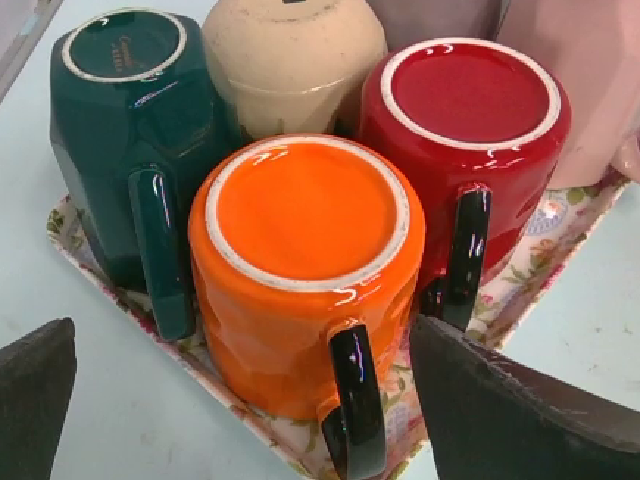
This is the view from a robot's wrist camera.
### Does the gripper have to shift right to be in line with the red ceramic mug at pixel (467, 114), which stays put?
Yep

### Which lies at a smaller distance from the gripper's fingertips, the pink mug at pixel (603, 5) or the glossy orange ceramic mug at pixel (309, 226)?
glossy orange ceramic mug

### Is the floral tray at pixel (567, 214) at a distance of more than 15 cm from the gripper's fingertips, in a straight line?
Yep

